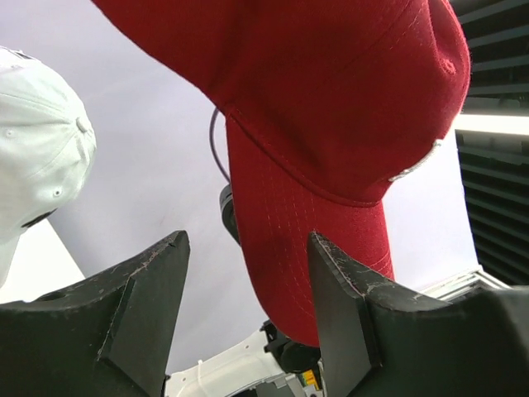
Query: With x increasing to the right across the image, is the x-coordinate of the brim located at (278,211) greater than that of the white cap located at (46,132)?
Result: yes
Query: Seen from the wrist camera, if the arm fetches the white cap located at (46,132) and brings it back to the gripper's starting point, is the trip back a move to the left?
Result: no
